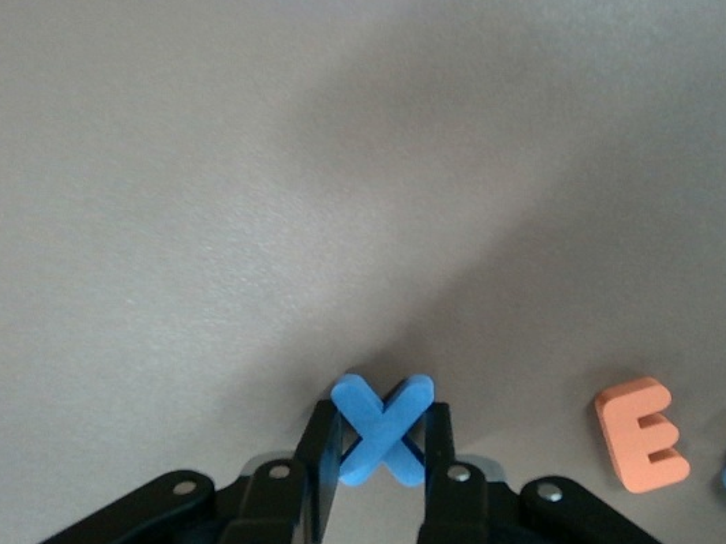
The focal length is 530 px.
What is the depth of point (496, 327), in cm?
16.0
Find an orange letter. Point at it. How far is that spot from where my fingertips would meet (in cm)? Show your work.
Where the fingertips would meet: at (381, 448), depth ≈ 16.4 cm
Orange letter: at (639, 434), depth ≈ 15.7 cm
Forward = object depth − fingertip depth = 15.7 − 16.4 = -0.7 cm
Right of the fingertips ≈ 7.7 cm
Down from the fingertips ≈ -0.7 cm
Distance = √(forward² + right² + down²) = √((-0.7)² + 7.7² + (-0.7)²) = 7.8 cm
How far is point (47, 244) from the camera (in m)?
0.158
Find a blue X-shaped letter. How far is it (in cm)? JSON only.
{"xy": [381, 426], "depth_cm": 15.2}
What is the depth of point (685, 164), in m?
0.154
